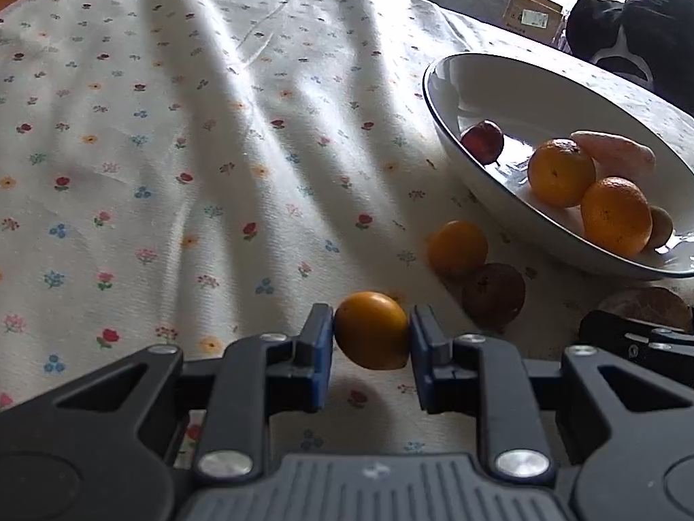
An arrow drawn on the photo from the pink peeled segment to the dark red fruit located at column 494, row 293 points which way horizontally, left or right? left
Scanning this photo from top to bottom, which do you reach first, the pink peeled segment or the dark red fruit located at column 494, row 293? the pink peeled segment
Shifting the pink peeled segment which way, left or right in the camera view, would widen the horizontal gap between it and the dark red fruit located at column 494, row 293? right
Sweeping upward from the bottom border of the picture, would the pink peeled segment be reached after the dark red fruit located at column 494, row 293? yes
